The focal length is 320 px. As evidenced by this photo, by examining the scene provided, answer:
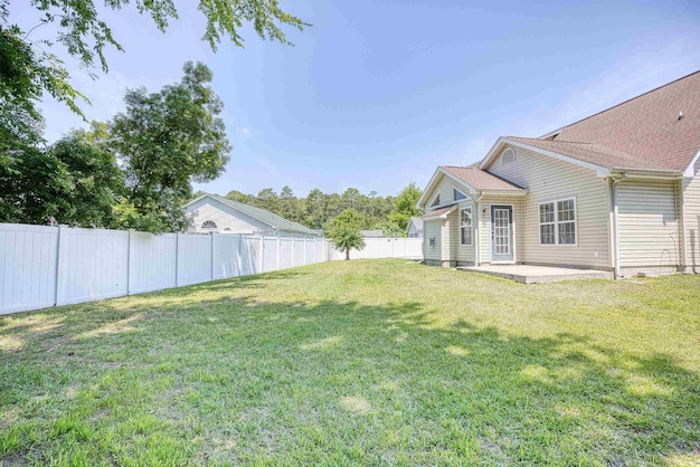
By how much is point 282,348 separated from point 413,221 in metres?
35.3

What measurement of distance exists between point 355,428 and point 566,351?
9.05ft

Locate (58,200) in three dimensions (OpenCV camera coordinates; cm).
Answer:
(-551, -62, 602)

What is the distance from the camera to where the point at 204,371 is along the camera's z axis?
3.03 meters

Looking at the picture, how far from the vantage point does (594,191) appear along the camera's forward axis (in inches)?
353

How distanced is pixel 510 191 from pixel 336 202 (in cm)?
6079

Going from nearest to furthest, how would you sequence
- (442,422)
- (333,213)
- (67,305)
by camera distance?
(442,422), (67,305), (333,213)

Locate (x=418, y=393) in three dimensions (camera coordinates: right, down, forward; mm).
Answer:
(554, 1294, 2566)

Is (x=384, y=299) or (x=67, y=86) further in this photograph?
(x=384, y=299)

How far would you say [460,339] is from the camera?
3982 mm

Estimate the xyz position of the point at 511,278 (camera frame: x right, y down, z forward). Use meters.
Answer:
(4.50, 1.26, 8.86)

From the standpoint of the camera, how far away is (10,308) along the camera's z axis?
5.15m

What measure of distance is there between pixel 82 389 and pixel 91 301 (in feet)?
15.8

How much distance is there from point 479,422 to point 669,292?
23.6 feet

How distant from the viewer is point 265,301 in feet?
21.9

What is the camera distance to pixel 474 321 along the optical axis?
15.9 ft

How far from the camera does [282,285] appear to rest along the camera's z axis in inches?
360

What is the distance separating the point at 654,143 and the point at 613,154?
145 centimetres

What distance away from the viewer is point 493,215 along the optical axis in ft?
38.5

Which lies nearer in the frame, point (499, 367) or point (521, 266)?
point (499, 367)

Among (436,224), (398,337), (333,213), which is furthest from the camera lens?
(333,213)

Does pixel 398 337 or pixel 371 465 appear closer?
pixel 371 465

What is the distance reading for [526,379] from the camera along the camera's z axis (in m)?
2.82
